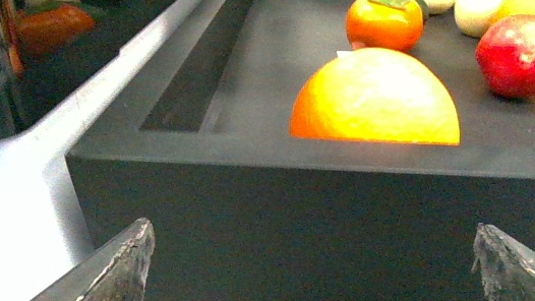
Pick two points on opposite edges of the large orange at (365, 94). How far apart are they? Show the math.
True size ≈ 8.0 cm
Opposite edges: (300, 91), (452, 99)
Apparent size = √((452 - 300)² + (99 - 91)²) = 152 px
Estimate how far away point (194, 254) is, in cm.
18.1
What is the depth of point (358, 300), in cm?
19.0
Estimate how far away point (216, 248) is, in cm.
17.9
